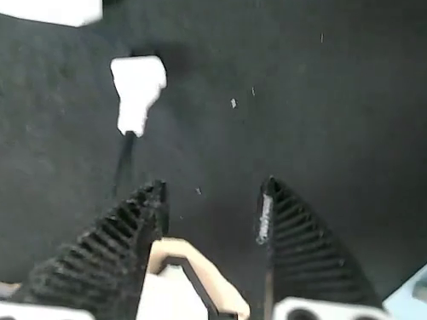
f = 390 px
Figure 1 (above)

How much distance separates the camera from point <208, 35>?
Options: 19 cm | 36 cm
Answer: 19 cm
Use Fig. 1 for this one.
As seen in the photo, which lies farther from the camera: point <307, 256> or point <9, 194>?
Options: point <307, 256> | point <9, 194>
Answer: point <9, 194>
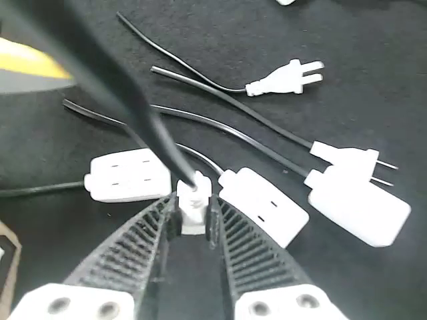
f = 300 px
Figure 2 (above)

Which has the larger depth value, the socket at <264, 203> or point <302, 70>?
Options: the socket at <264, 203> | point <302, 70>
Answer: point <302, 70>
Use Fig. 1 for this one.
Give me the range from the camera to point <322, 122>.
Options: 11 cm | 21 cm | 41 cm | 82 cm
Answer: 21 cm
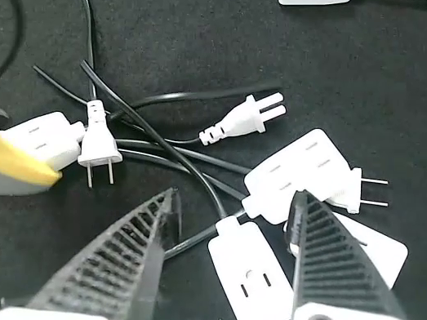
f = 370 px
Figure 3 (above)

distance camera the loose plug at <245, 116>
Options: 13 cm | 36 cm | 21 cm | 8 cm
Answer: 21 cm
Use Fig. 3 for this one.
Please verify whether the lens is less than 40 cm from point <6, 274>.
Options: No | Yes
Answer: Yes
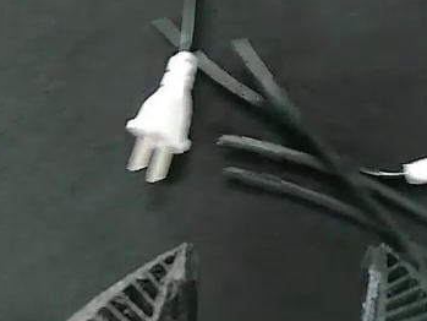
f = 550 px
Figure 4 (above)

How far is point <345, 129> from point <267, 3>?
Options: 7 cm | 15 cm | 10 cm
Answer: 7 cm
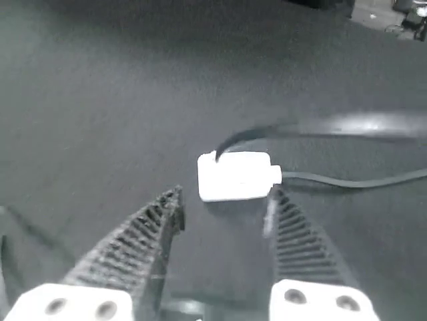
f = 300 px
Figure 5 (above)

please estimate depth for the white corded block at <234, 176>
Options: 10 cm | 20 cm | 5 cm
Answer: 20 cm
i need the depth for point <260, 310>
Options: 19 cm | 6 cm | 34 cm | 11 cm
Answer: 19 cm
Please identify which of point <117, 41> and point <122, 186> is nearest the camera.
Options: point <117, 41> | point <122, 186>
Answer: point <122, 186>
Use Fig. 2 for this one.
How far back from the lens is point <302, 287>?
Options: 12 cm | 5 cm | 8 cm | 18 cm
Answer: 8 cm
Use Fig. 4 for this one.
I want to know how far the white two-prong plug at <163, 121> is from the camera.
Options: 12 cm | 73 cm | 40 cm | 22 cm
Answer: 22 cm
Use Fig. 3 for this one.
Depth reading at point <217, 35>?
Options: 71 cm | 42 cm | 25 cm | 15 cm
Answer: 25 cm
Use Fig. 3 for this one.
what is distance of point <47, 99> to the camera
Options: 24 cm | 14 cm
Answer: 24 cm
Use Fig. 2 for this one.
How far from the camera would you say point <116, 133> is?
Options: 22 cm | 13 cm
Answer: 22 cm
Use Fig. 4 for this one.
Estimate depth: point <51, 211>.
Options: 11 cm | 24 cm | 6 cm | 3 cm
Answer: 24 cm
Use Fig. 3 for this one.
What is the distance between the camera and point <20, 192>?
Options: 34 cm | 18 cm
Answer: 18 cm
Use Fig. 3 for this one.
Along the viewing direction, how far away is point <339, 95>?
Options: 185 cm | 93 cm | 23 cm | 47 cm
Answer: 23 cm
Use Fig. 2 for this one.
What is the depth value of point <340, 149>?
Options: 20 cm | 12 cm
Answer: 20 cm
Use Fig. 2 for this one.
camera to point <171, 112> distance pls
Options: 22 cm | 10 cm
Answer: 22 cm
